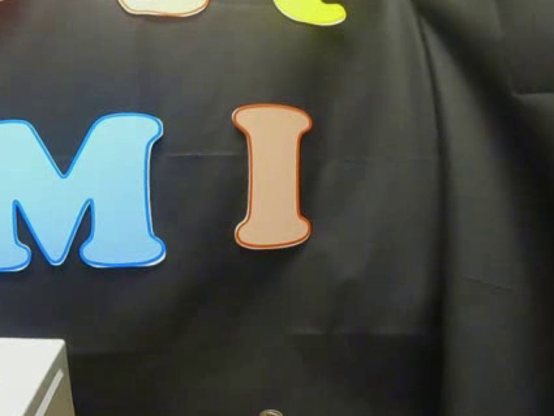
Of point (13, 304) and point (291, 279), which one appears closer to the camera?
point (13, 304)

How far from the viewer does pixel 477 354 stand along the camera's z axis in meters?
0.69

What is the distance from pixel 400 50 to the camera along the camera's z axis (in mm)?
862

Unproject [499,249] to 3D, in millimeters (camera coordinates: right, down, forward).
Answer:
(428, 65, 707)

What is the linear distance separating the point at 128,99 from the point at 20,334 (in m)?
0.52

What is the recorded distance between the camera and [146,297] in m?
0.68

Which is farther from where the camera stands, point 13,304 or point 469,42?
point 469,42

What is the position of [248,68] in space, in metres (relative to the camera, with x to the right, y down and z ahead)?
(-0.042, -0.314, 0.782)

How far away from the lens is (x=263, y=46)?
79.5 centimetres

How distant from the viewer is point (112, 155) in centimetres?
68.4

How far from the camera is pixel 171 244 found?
707mm

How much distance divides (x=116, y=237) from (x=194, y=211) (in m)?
0.15

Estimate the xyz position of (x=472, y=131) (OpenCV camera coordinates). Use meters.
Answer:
(0.407, -0.192, 0.779)

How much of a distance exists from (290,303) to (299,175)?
27.5cm

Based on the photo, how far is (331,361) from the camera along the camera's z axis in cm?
78.7

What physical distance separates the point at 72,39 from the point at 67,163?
0.29 meters

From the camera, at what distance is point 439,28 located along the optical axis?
831 mm

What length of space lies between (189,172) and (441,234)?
1.748 feet

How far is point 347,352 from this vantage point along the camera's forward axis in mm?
795

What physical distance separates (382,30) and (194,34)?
1.404ft
